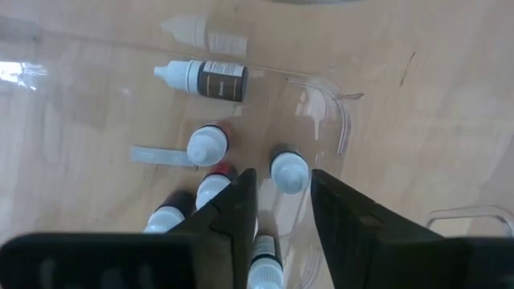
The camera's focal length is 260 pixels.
Would you mind estimating how wide the bottle located at [214, 79] is? (in centimeters)
Approximately 1.6 cm
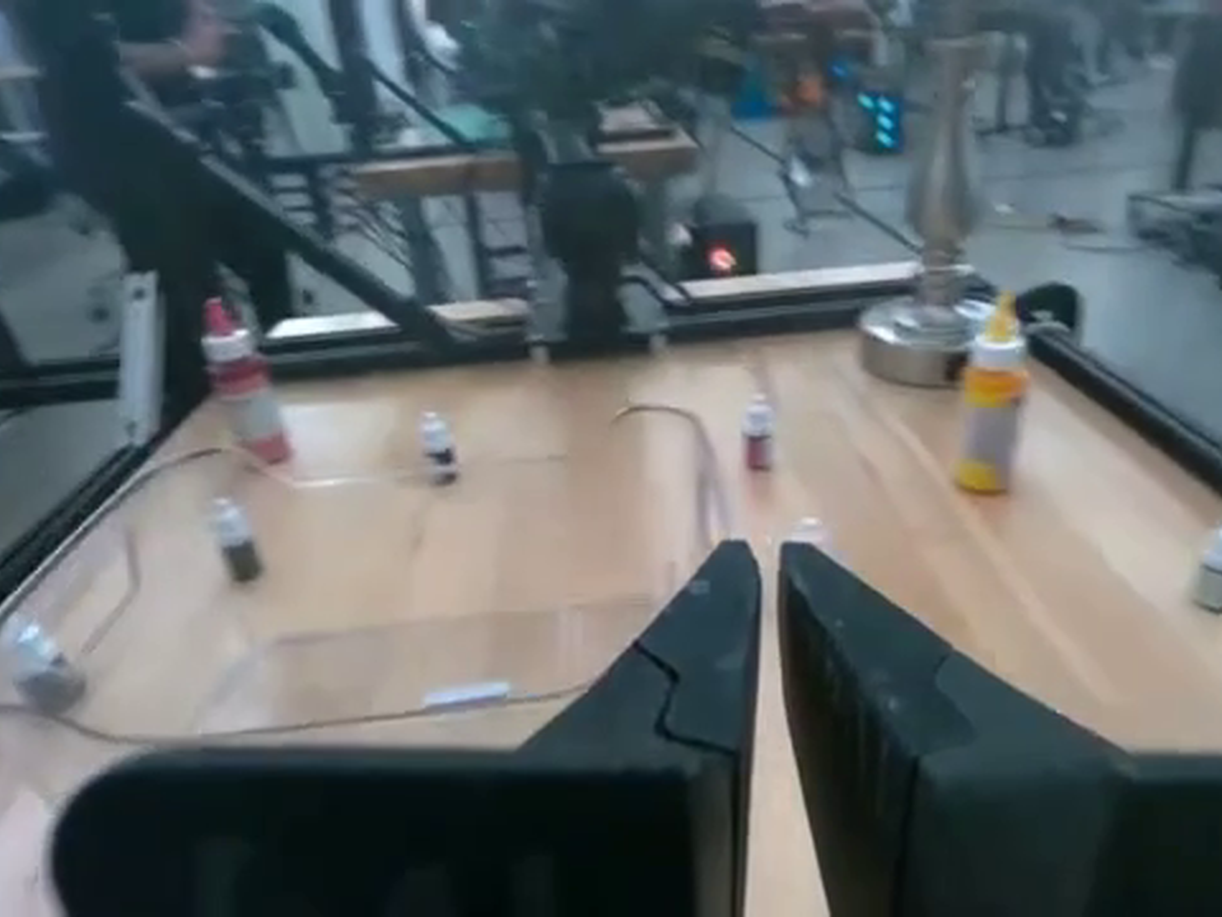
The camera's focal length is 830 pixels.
Would you mind estimating how wide the yellow bottle is? (in centimeters)
Approximately 3.5 cm
